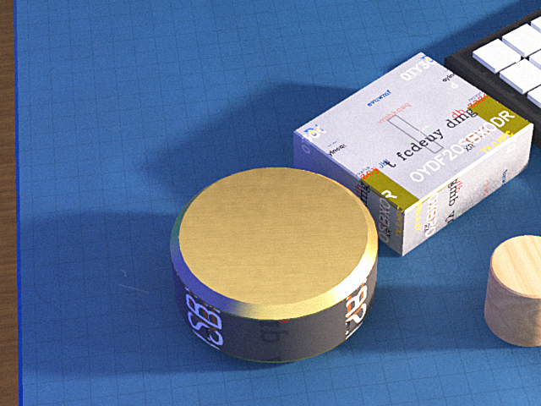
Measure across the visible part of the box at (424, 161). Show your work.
Real span ≈ 7.4 cm
Opposite edges: (369, 84), (461, 213)
Apparent span = sqrt((461 - 369)^2 + (213 - 84)^2) = 158 px
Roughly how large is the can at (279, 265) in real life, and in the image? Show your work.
Real span ≈ 8.2 cm
Opposite edges: (172, 265), (376, 265)
Apparent span = 376 - 172 = 204 px
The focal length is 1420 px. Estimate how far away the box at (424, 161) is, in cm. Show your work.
Depth = focal length * real span / apparent span = 1420 * 7.4 / 158 = 66.5 cm
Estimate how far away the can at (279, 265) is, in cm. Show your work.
Depth = focal length * real span / apparent span = 1420 * 8.2 / 204 = 57.1 cm
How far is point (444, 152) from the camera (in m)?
0.617
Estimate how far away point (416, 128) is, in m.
0.629
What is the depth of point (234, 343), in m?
0.565
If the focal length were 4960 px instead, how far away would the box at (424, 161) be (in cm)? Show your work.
Depth = focal length * real span / apparent span = 4960 * 7.4 / 158 = 232.3 cm
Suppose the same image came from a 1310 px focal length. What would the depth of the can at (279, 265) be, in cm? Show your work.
Depth = focal length * real span / apparent span = 1310 * 8.2 / 204 = 52.7 cm
